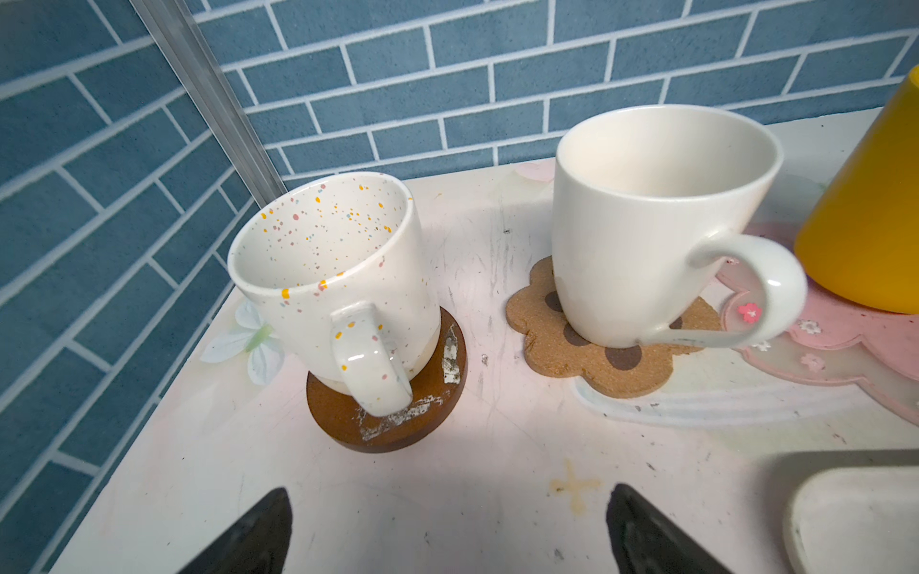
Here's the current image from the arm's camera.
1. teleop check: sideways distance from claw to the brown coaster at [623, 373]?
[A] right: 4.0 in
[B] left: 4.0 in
[A]
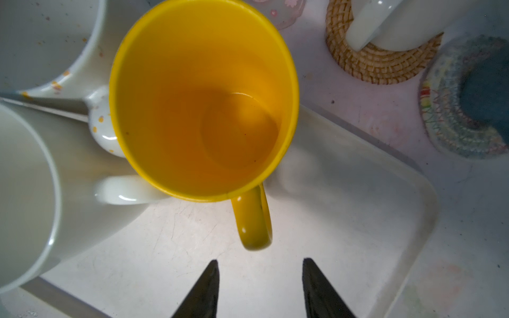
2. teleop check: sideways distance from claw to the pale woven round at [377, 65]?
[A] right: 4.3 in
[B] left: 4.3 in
[A]
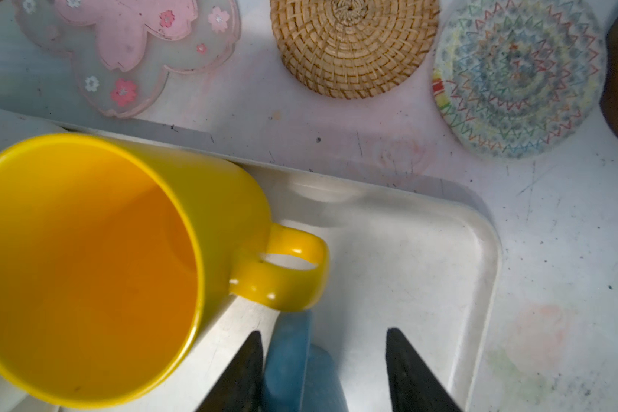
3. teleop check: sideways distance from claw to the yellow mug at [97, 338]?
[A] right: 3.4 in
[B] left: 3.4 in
[B]
